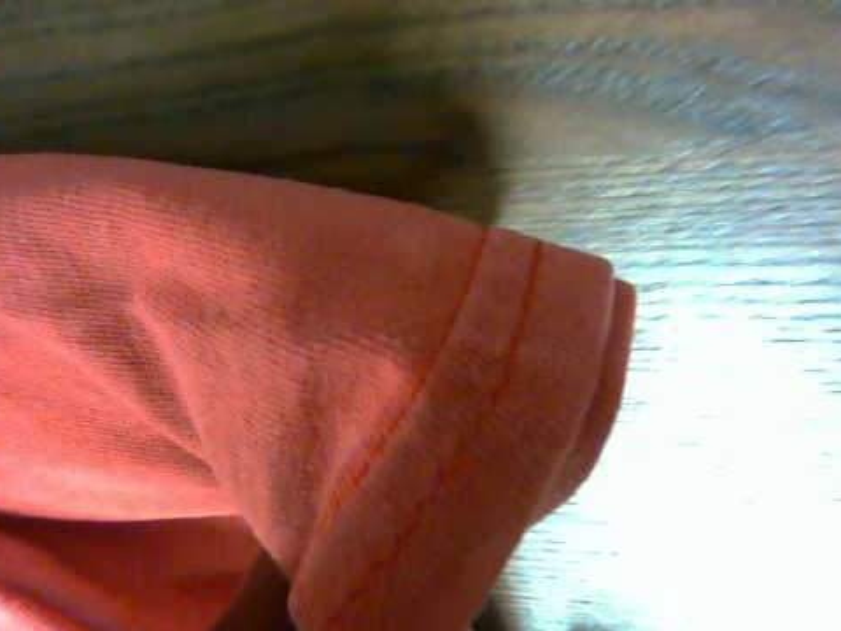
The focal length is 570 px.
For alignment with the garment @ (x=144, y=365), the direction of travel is left.
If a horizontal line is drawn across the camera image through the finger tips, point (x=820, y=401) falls above it.
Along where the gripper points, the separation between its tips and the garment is 1.0 cm.
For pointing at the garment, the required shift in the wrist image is up.
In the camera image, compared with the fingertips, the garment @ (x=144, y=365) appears higher.
